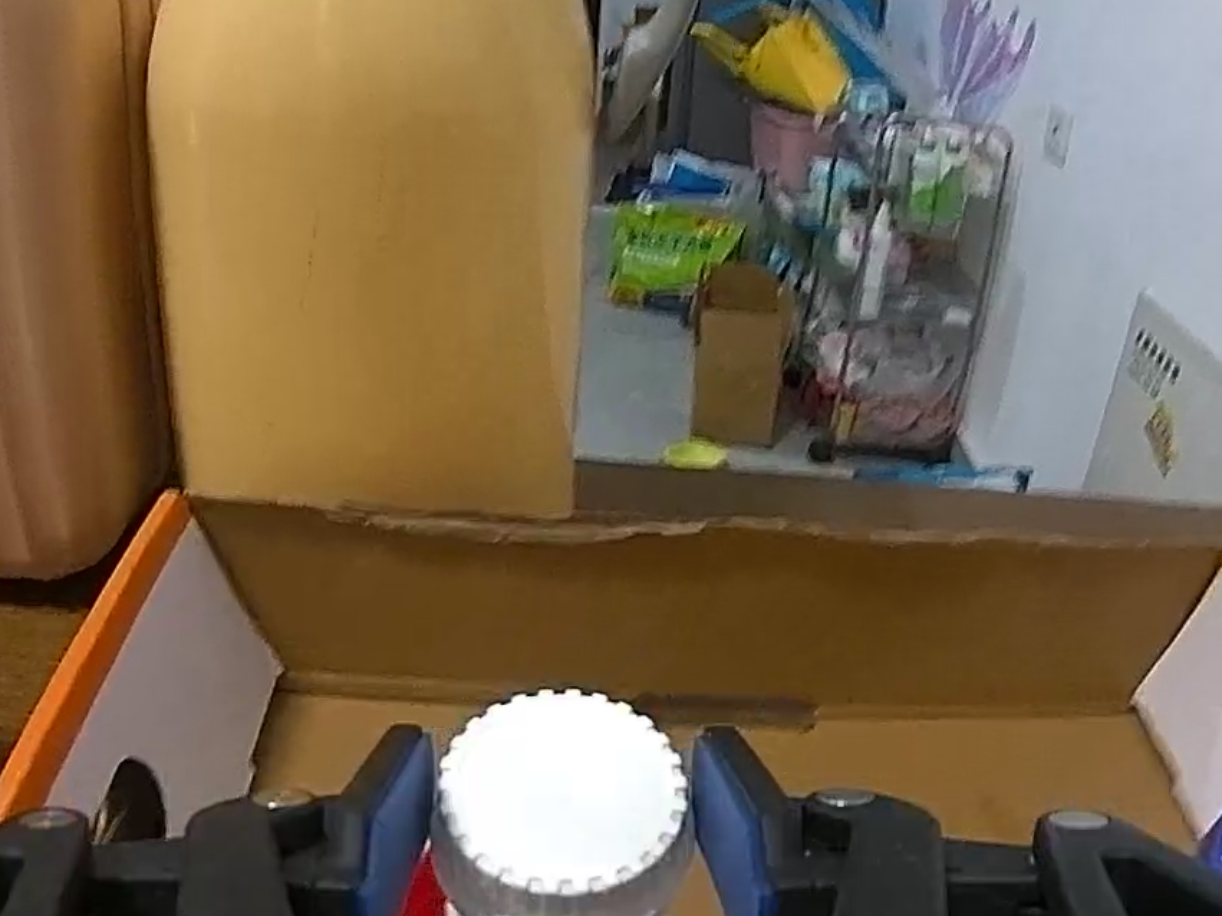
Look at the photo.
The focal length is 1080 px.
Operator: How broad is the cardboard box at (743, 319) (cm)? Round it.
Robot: Approximately 17 cm.
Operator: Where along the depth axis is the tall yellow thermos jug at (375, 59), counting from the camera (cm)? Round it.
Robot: Its depth is about 26 cm.
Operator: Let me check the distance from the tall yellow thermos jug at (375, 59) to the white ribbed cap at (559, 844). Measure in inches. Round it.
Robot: roughly 8 in
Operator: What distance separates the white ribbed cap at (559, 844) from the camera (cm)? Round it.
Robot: Roughly 13 cm.
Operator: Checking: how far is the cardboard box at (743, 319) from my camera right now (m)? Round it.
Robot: Maybe 1.98 m.
